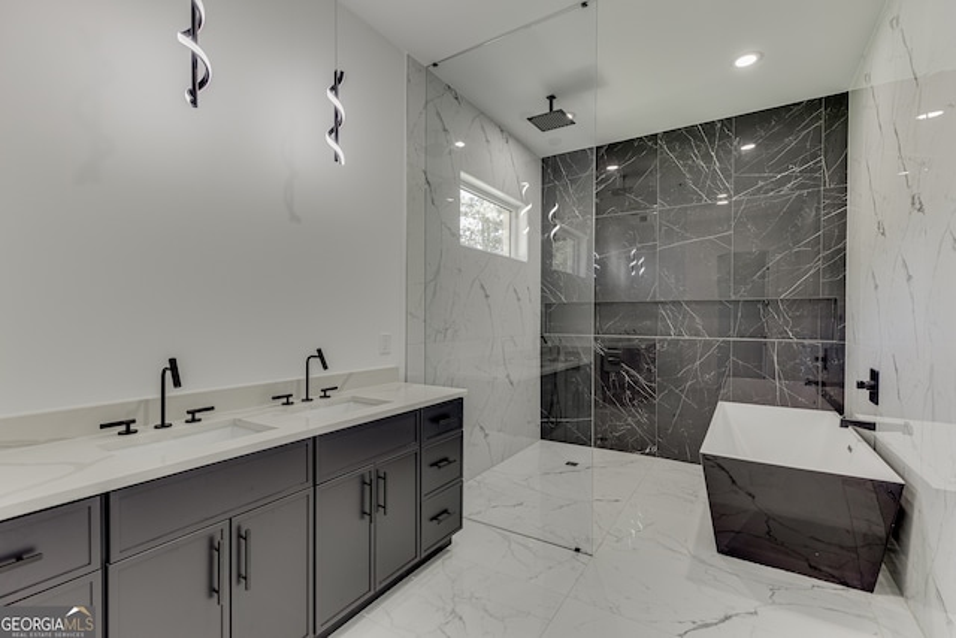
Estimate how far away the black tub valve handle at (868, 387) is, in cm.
253.7
